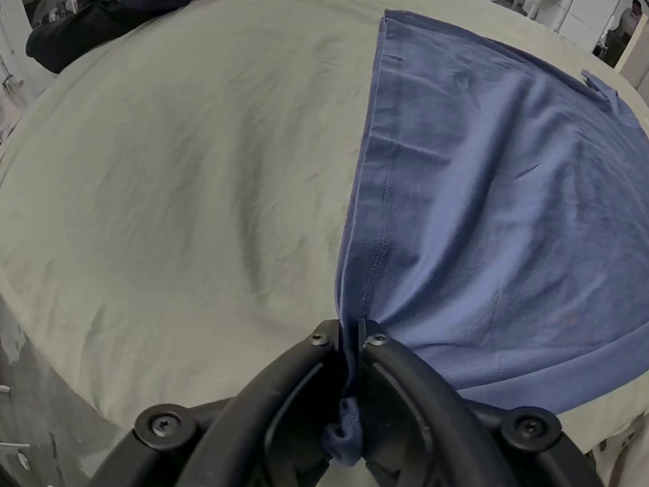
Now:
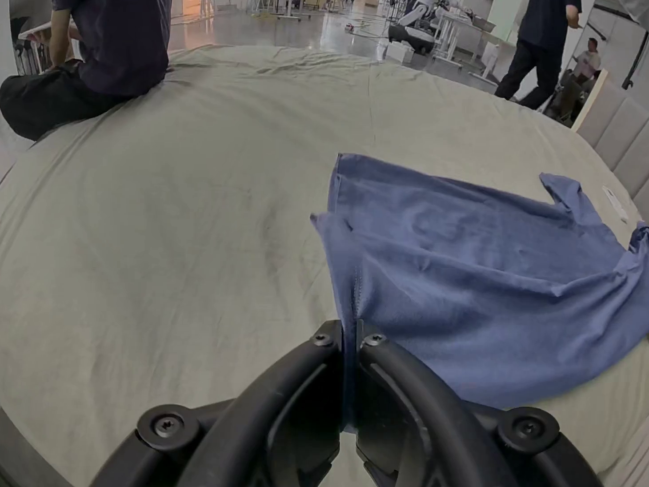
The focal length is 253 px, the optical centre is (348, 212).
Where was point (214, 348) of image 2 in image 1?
[254, 128]
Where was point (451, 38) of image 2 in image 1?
out of view
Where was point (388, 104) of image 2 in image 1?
[431, 2]
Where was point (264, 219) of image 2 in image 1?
[317, 46]
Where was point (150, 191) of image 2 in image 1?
[197, 45]
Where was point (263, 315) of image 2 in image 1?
[316, 101]
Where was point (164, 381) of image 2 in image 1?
[183, 169]
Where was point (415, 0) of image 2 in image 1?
out of view
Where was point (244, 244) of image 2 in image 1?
[297, 59]
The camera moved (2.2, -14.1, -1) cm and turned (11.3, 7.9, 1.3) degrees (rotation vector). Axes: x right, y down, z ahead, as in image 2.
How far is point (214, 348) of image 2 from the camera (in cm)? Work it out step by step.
Same point in image 1: (254, 128)
Lens distortion: too large to triangulate
Depth ≈ 17.7 cm
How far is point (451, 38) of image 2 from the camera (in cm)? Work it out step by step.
Same point in image 1: out of view, so can't triangulate
Depth ≈ 348.1 cm
